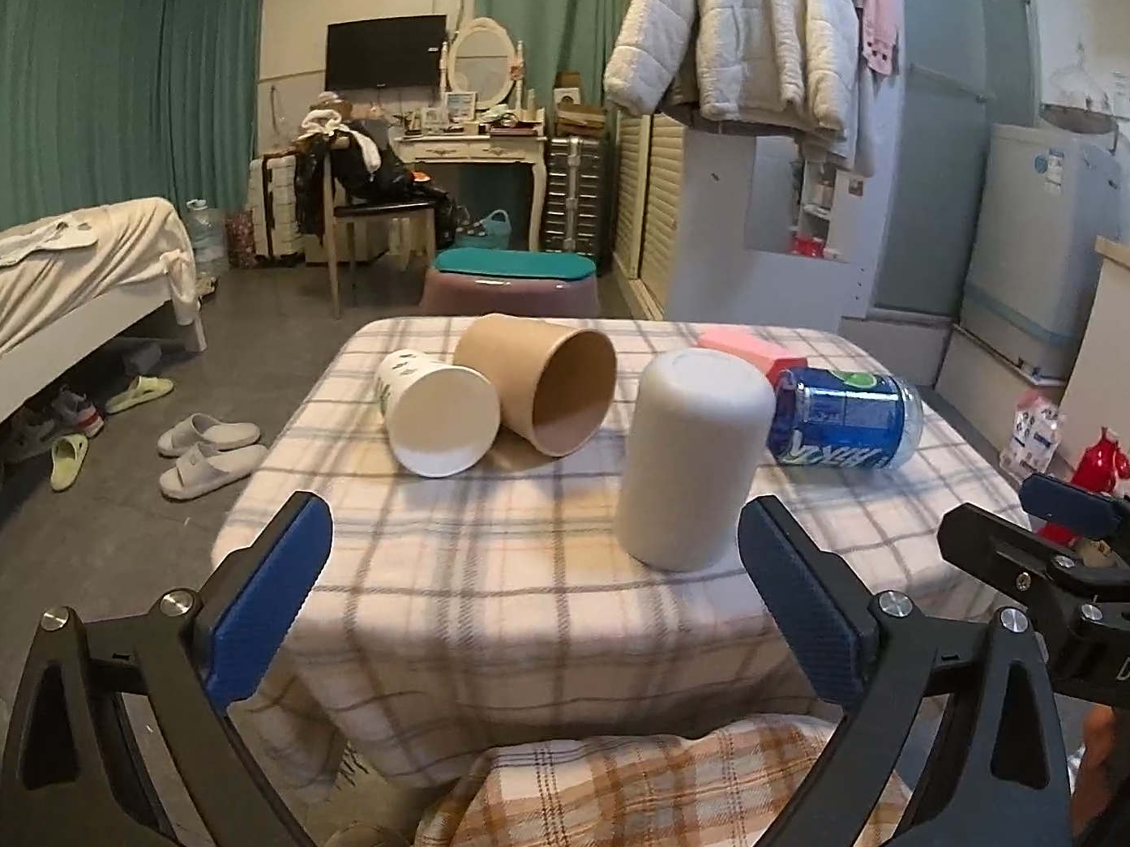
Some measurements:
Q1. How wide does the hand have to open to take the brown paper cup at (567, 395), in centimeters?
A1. roughly 7.0 cm

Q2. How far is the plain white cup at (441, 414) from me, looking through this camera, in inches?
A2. Its depth is about 11.4 in.

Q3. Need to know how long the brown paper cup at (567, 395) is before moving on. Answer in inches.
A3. Approximately 4.4 in.

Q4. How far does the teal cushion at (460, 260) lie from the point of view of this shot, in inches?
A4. It's 36.7 in away.

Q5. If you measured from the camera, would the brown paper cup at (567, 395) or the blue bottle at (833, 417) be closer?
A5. The blue bottle.

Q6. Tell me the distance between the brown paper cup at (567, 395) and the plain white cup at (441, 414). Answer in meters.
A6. It's about 0.109 m.

